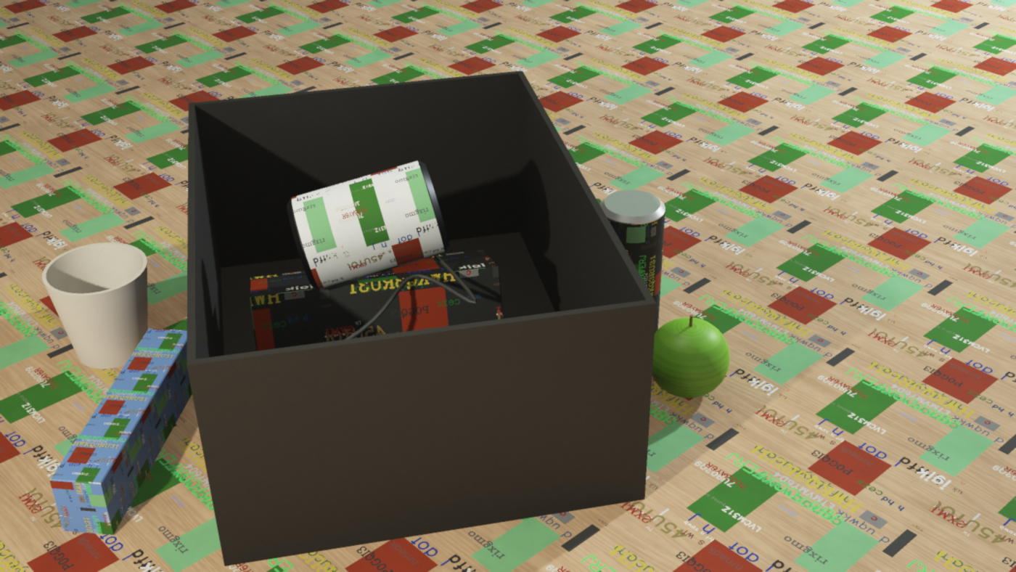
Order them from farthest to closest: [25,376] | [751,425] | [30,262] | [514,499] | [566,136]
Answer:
[566,136] > [30,262] > [25,376] > [751,425] > [514,499]

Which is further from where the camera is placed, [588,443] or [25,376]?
[25,376]

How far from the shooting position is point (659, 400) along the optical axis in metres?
1.006

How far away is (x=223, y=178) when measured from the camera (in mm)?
1135

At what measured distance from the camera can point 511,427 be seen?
84.6cm

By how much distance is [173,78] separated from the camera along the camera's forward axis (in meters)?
1.578

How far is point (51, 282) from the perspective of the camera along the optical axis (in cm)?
103.5

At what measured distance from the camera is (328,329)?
98.1cm

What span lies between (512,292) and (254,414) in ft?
1.276

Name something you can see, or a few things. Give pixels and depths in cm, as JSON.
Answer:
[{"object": "box", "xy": [123, 435], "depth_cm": 90.1}]

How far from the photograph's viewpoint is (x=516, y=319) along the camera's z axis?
80.3cm

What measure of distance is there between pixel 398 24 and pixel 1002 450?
1.057 metres

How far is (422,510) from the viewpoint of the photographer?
34.18 inches

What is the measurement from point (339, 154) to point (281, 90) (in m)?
0.430

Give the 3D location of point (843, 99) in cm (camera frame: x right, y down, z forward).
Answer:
(40.0, -22.2, 149.3)

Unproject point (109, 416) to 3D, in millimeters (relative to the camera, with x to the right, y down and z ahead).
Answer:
(-293, 96, 920)

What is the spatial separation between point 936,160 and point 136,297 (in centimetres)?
84.9
